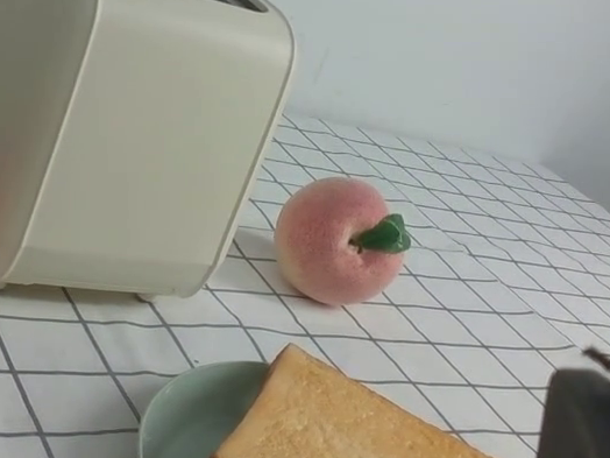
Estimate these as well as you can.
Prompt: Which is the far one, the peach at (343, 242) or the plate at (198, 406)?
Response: The peach is farther.

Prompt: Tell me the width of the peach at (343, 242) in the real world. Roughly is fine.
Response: I'd say 7 centimeters.

